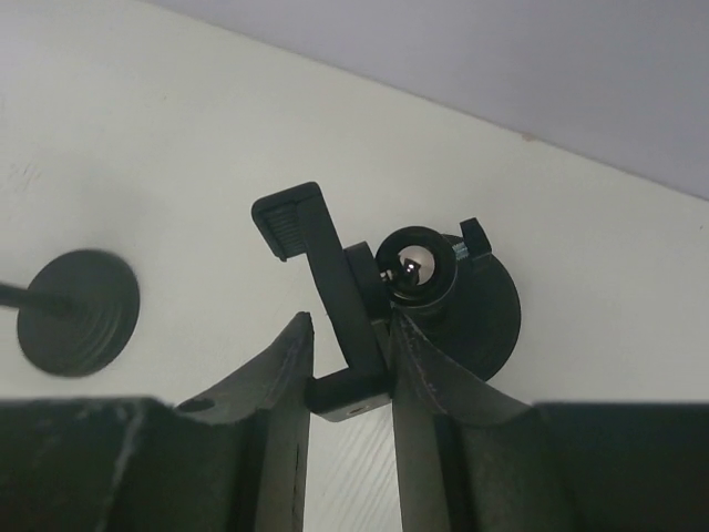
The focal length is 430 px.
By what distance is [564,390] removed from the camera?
28.0cm

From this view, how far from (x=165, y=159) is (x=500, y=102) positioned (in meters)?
0.300

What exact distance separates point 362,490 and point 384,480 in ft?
0.054

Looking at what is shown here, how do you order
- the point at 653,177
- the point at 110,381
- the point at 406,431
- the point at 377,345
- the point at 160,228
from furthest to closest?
the point at 160,228 → the point at 110,381 → the point at 653,177 → the point at 377,345 → the point at 406,431

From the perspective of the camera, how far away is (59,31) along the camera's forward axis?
19.38 inches

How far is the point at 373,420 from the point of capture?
30.0 centimetres

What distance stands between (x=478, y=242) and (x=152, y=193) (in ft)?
1.143

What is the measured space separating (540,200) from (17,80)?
1.865 feet

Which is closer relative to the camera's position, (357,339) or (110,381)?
(357,339)

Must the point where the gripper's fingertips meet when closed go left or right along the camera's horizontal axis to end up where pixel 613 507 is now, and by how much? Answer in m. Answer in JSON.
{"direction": "right", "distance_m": 0.019}

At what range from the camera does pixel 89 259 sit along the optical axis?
14.89 inches

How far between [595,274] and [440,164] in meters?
0.139

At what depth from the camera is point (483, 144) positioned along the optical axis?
340 millimetres

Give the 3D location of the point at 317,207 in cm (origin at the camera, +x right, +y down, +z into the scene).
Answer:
(-1.2, -2.0, 13.6)

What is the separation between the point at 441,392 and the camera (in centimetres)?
8.1

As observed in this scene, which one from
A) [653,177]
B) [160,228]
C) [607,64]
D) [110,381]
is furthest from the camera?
[160,228]

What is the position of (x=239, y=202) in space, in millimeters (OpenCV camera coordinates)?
(-101, -60, 374)

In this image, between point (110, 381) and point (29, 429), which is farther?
point (110, 381)

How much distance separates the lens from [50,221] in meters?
0.415

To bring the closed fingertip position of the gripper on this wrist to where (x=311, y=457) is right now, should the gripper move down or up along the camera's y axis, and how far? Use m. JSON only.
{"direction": "down", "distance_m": 0.112}

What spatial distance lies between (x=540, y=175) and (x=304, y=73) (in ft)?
0.753

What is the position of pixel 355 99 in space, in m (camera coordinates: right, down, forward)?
(-0.001, -0.152, 0.378)

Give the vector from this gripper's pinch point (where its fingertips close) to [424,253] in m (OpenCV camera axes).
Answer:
(0.023, -0.023, -0.014)

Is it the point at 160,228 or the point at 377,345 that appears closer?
the point at 377,345

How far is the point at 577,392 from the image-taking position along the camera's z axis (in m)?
0.278

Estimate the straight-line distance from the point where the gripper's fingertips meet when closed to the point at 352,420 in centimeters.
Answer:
17.7

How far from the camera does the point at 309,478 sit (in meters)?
0.299
